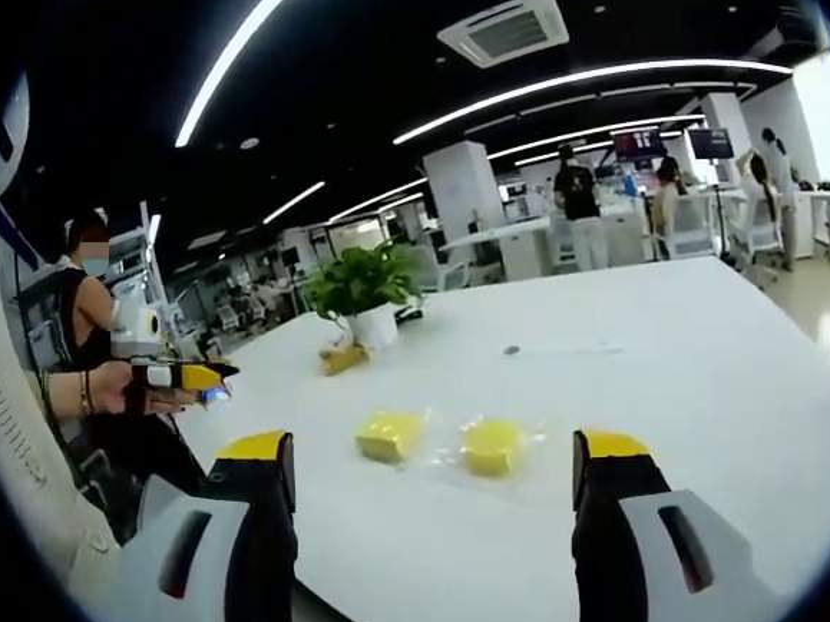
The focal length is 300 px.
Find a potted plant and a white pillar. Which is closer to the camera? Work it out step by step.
Potted plant: pixel (360, 290), depth ≈ 81.7 cm
White pillar: pixel (462, 179), depth ≈ 550.9 cm
Depths: 81.7 < 550.9
Closer: potted plant
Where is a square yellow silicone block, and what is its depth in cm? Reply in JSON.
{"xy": [389, 436], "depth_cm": 43.0}
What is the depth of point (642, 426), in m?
0.316
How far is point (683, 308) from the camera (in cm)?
54.2
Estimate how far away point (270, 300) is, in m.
5.450
